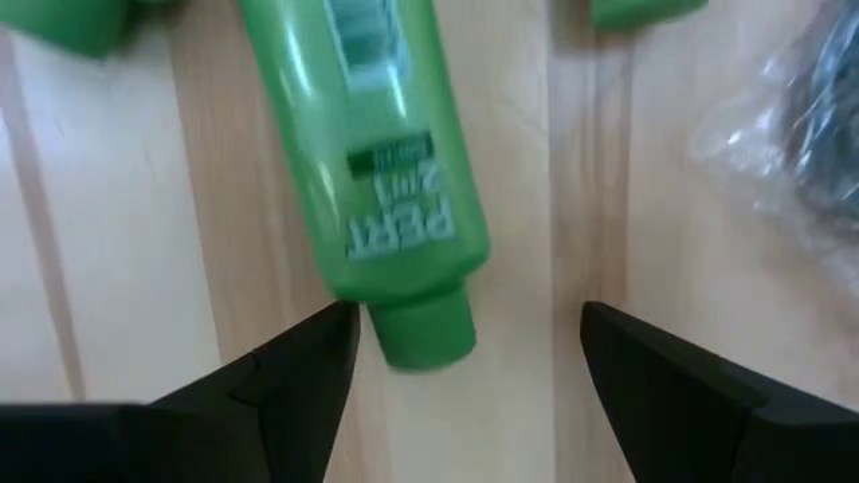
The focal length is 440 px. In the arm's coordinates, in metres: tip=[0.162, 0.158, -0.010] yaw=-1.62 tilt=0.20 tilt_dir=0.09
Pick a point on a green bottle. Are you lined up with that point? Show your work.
Green bottle: at (350, 55)
Where the gripper would land: (472, 318)
Offset right in the image ≈ -0.025 m
Offset up in the image ≈ 0.058 m
Image right, in the arm's axes = (cos(yaw), sin(yaw)) = (cos(-1.62), sin(-1.62)) = (-0.049, -0.999)
Image up, in the arm's axes = (-sin(yaw), cos(yaw)) = (0.999, -0.049)
Move = offset right * image right + offset up * image up = -0.025 * (-0.049, -0.999) + 0.058 * (0.999, -0.049) = (0.059, 0.022) m
Goal = tip + move = (0.162, 0.158) + (0.059, 0.022) = (0.221, 0.180) m
Length of the move = sqrt(0.059^2 + 0.022^2) = 0.063 m
Lined up (within 0.02 m)? 0.063 >= 0.02, so no
